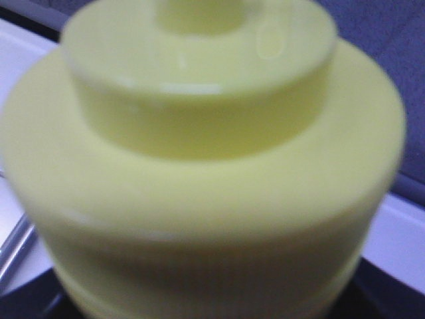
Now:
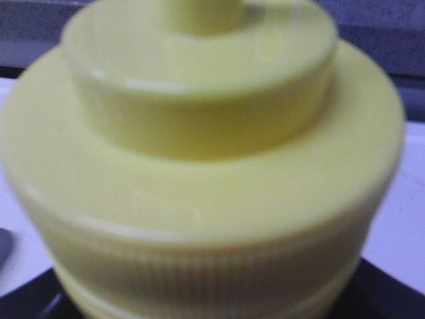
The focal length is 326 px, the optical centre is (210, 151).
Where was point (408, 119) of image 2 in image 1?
hidden
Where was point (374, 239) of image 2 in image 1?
hidden
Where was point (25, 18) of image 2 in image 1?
out of view
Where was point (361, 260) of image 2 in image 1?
on the gripper
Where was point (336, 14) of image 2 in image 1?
hidden
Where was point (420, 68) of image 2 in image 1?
hidden
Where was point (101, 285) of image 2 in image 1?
moved
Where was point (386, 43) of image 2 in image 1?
hidden
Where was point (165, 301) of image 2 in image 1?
on the gripper
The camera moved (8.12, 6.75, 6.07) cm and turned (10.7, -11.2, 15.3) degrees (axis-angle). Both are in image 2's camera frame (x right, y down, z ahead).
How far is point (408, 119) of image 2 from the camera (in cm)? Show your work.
Match in image 1: hidden, so can't triangulate
Estimated depth ≈ 30.5 cm
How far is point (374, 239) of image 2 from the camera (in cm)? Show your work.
Match in image 1: hidden, so can't triangulate
Estimated depth ≈ 23.1 cm
